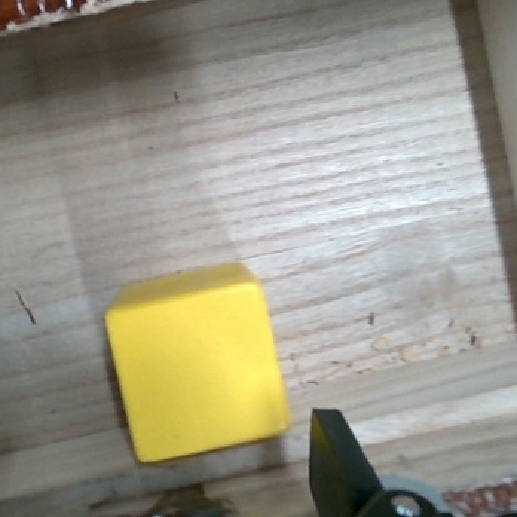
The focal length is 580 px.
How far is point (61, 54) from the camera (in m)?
0.223
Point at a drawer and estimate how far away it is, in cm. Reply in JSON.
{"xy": [384, 125], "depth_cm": 22.4}
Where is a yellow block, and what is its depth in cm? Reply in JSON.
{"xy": [189, 333], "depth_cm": 17.7}
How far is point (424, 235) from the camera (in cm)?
22.6
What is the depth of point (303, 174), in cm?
22.5
